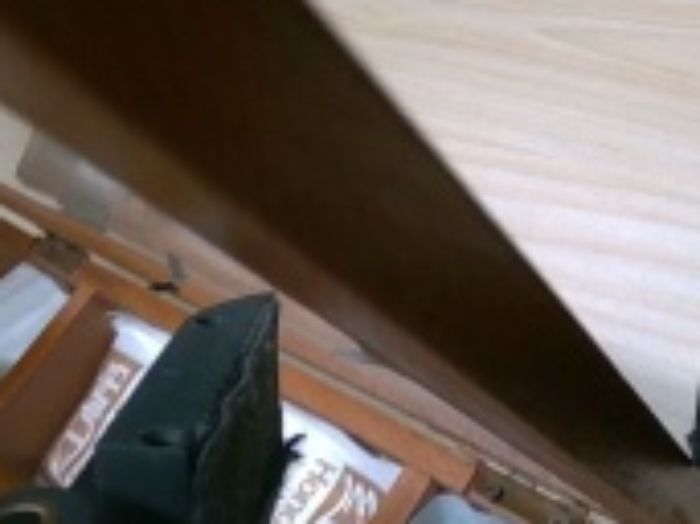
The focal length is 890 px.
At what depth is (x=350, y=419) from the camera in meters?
0.20

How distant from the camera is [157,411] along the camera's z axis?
0.07 metres

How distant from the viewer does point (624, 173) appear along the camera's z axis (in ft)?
0.91

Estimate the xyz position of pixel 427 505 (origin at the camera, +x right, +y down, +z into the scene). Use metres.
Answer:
(0.017, 0.052, 0.188)

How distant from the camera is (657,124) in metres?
0.28

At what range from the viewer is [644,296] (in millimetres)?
251

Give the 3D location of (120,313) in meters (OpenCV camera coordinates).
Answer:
(-0.066, 0.015, 0.264)

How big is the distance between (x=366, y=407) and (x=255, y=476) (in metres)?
0.12

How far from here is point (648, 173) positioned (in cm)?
27.5

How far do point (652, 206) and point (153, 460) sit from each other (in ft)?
0.75

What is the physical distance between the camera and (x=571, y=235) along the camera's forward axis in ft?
0.90

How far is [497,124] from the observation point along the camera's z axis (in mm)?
312

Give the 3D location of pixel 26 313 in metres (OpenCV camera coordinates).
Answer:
(-0.100, 0.016, 0.283)

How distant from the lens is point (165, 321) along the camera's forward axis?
0.811 ft
